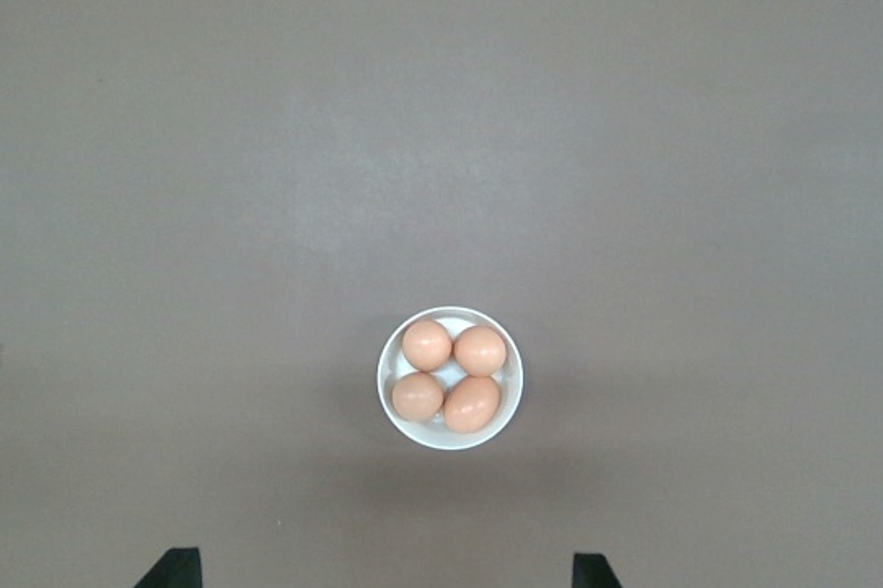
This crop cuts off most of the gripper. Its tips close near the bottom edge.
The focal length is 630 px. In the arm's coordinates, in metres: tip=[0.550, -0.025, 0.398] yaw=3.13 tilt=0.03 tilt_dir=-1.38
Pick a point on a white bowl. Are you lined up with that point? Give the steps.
White bowl: pixel (393, 368)
Going straight down, the gripper lands at: (419, 371)
Offset right in the picture ≈ -0.022 m
Offset up in the picture ≈ 0.001 m
Picture right, in the arm's axes = (cos(yaw), sin(yaw)) = (cos(3.13), sin(3.13)) = (-1.000, 0.012)
Picture up, in the arm's axes = (-sin(yaw), cos(yaw)) = (-0.012, -1.000)
Move = offset right × picture right + offset up × picture up = -0.022 × (-1.000, 0.012) + 0.001 × (-0.012, -1.000) = (0.022, -0.001) m
New position = tip + move = (0.550, -0.025) + (0.022, -0.001) = (0.572, -0.026) m
Length of the move = √(0.022² + (-0.001)²) = 0.022 m
Lined up (within 0.02 m)? 0.022 ≥ 0.02, so no
